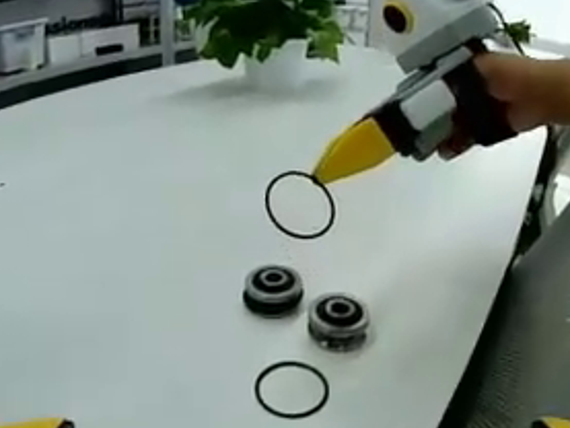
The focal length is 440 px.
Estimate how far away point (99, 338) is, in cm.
27.1
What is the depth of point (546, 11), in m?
4.473
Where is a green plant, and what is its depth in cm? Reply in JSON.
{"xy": [258, 13], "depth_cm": 84.4}
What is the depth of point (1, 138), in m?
0.665
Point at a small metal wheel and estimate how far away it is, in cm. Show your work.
Pixel: (336, 322)
Edge pixels: (309, 323), (367, 323)
Span in pixels = 367 − 309 = 58 px
Physical span ≈ 3.8 cm
Distance from the camera = focal length × physical span ÷ span in pixels = 440 × 3.8 ÷ 58 = 28.8 cm
